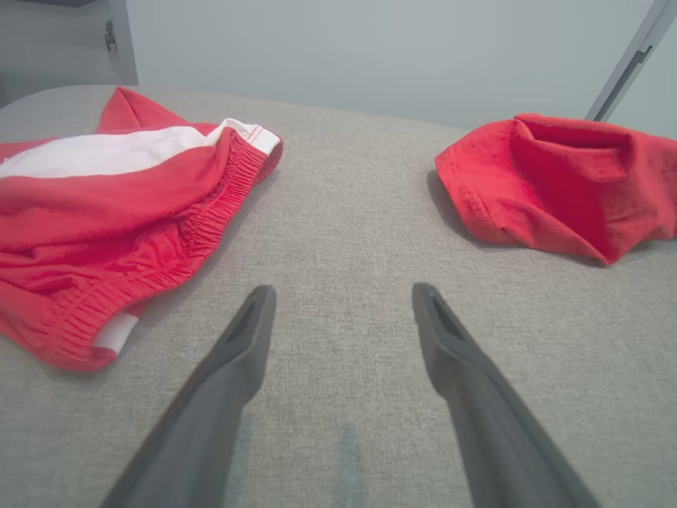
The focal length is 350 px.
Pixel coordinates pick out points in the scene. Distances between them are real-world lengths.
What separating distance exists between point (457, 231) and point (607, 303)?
0.360ft

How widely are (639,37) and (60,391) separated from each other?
1015 millimetres

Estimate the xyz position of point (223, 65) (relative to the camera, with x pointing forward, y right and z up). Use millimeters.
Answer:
(633, -211, 347)

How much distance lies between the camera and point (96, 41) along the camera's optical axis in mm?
1702

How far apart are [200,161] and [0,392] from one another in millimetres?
134

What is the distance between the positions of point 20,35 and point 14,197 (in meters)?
2.28

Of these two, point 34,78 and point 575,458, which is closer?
point 575,458

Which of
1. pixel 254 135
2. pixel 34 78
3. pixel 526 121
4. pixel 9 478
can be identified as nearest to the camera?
pixel 9 478

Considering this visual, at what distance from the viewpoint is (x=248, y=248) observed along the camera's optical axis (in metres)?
0.20

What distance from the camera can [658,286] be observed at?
0.25m

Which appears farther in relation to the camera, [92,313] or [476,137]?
[476,137]

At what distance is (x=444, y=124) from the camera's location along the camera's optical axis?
0.75 meters

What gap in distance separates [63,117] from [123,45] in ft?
1.29

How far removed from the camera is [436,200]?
274 millimetres

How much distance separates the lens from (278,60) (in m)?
0.63

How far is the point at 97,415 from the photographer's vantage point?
0.454ft

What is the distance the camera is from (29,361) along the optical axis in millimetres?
147

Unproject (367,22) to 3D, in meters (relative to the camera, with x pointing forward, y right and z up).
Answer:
(0.601, 0.051, 0.409)

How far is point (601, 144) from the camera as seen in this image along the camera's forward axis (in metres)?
0.23

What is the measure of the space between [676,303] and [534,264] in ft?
0.38

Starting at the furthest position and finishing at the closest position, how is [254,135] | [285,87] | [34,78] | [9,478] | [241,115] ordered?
[34,78], [285,87], [241,115], [254,135], [9,478]

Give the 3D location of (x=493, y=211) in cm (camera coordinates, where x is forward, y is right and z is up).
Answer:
(23.2, 10.4, 2.9)

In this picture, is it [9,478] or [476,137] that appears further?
[476,137]
